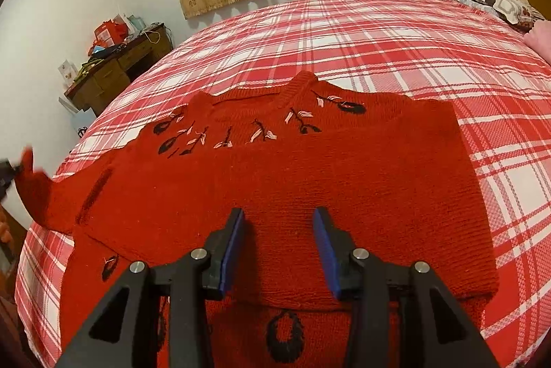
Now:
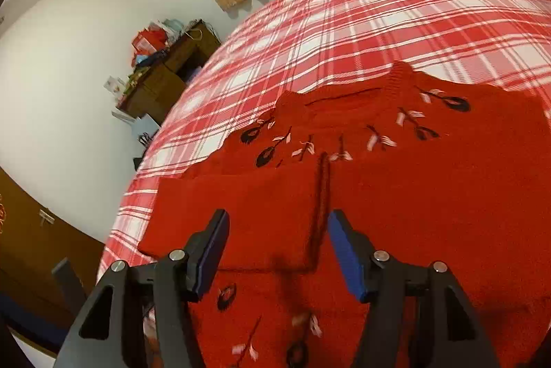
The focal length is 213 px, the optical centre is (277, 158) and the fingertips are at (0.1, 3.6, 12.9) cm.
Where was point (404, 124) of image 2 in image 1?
[290, 121]
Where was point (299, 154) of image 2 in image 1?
[193, 142]
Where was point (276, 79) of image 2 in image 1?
[200, 83]
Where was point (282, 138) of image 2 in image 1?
[185, 130]
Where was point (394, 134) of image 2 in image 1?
[278, 129]
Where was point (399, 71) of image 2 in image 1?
[300, 78]
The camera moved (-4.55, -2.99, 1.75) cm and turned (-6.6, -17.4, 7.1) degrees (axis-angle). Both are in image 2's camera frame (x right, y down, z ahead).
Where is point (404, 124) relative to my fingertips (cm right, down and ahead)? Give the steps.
In image 1: (290, 121)
Lens distortion: too large to triangulate
Depth by eye ≈ 15.5 cm
Right of the camera ≈ 10.8 cm
Down from the camera ≈ -2.8 cm
Offset = (right, down, depth) - fingertips = (10.8, -2.8, 15.5) - (0.1, 3.6, 12.9) = (10.7, -6.4, 2.6) cm
Would closing now pinch that exact spot? no
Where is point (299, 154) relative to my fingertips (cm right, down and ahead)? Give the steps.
In image 1: (193, 142)
Lens distortion: too large to triangulate
Depth by eye ≈ 20.6 cm
Right of the camera = (x - centre x) * depth / focal length = (299 - 277) * 20.6 / 213 = 2.1 cm
Down from the camera = (y - centre y) * depth / focal length = (154 - 158) * 20.6 / 213 = -0.4 cm
Offset = (right, down, depth) - fingertips = (2.1, -0.4, 20.6) - (0.1, 3.6, 12.9) = (2.0, -4.0, 7.7) cm
Would closing now pinch that exact spot? no
